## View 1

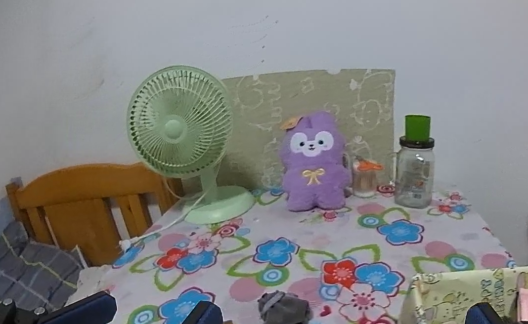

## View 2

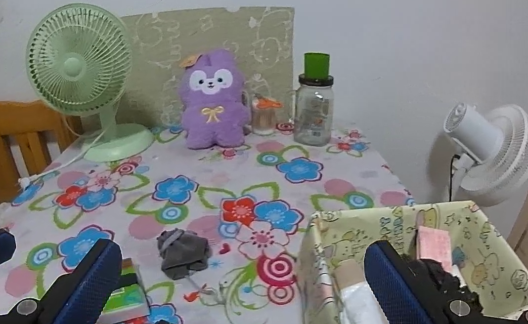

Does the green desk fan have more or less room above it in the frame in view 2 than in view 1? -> less
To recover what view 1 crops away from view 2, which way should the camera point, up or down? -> down
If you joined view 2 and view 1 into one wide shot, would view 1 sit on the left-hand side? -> yes
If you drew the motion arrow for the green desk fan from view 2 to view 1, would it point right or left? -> right
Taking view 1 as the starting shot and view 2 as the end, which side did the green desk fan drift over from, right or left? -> right
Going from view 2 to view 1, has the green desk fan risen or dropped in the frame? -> dropped
